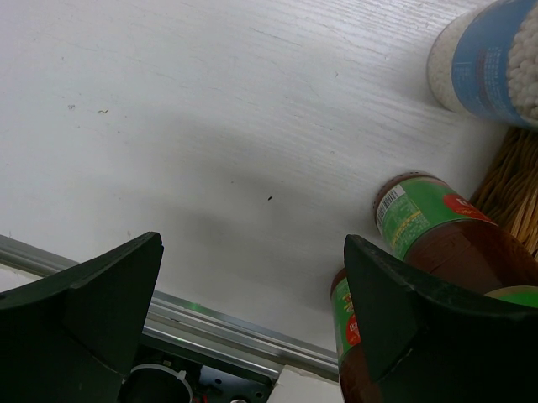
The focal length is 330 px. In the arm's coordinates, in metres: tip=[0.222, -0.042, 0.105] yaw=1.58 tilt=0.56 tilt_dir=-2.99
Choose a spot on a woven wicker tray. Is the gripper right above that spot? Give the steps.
Woven wicker tray: pixel (507, 195)
Going straight down, the gripper lands at: (268, 184)
Gap right in the image: about 0.143 m
Gap up in the image: about 0.008 m (measured in the arm's xy plane; from this camera angle, the point appears below the landing spot)
Image right, in the arm's axes = (cos(yaw), sin(yaw)) = (cos(1.58), sin(1.58)) = (-0.009, 1.000)
Image up, in the arm's axes = (-sin(yaw), cos(yaw)) = (-1.000, -0.009)
Move = gap right * image right + gap up * image up = 0.143 * (-0.009, 1.000) + 0.008 * (-1.000, -0.009) = (-0.009, 0.143) m
Target = tip + move = (0.222, -0.042) + (-0.009, 0.143) = (0.213, 0.101) m
Length of the move = sqrt((-0.009)^2 + 0.143^2) = 0.143 m
Lined up (within 0.02 m)? 0.143 >= 0.02, so no
